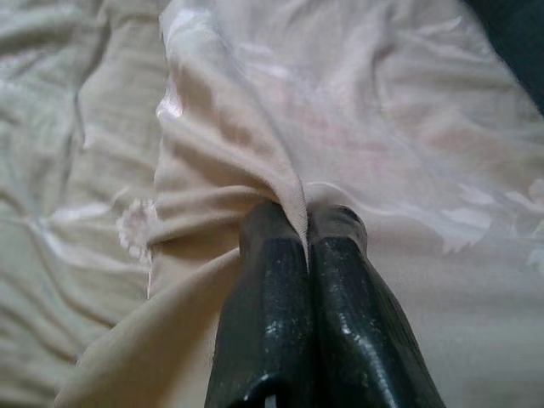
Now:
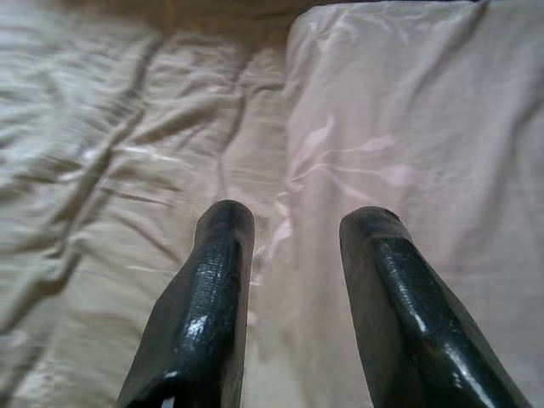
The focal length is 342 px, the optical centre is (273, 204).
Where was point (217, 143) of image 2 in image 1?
[72, 73]
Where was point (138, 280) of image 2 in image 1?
out of view
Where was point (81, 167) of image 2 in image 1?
out of view
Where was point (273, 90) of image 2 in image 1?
[144, 22]
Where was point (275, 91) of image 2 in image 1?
[147, 23]
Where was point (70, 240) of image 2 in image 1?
out of view
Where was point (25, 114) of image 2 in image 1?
out of view
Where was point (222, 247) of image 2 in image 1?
on the gripper
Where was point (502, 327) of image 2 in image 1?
hidden
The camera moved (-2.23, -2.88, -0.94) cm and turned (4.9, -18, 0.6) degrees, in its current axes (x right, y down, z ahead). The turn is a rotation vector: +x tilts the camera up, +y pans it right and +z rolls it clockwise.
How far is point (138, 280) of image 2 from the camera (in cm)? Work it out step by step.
Match in image 1: out of view, so can't triangulate
Depth ~ 34.9 cm
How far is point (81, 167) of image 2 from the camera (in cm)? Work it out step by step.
Match in image 1: out of view, so can't triangulate
Depth ~ 41.1 cm
